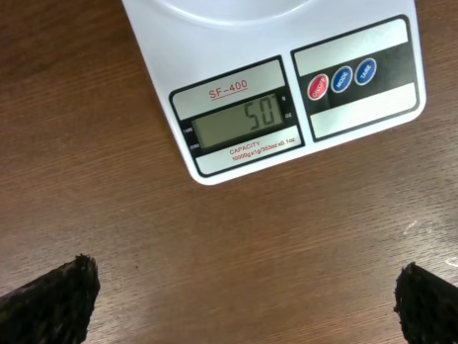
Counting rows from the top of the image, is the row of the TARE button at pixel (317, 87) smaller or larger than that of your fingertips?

Smaller.

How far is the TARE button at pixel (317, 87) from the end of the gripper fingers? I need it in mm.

128 mm.

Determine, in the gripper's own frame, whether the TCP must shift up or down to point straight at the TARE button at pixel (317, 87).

Up.

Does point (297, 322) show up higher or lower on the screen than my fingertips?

Lower.

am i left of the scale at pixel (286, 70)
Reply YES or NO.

YES.

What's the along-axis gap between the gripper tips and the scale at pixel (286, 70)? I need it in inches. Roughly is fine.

5 in.

